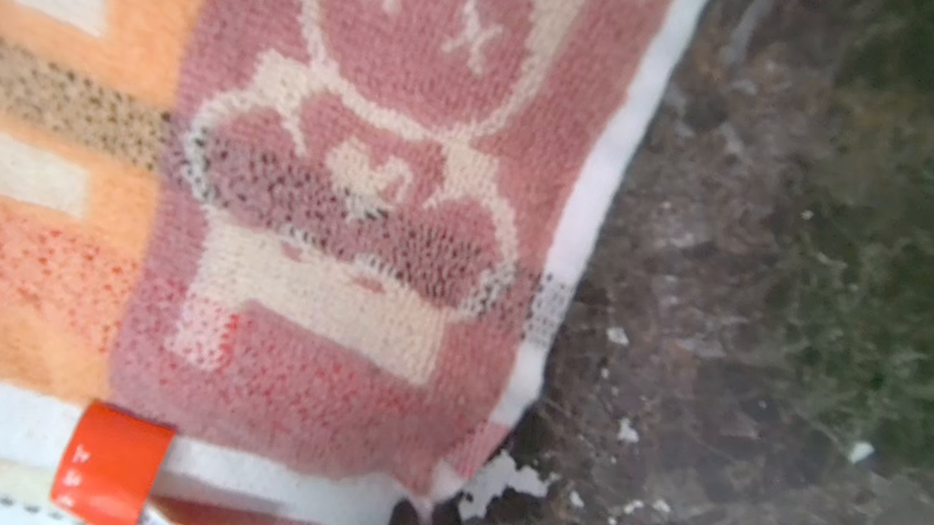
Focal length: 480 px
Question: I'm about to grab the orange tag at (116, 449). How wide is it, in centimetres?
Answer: I'd say 1.7cm.

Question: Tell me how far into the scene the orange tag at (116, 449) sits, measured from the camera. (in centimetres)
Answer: Depth: 8.9cm.

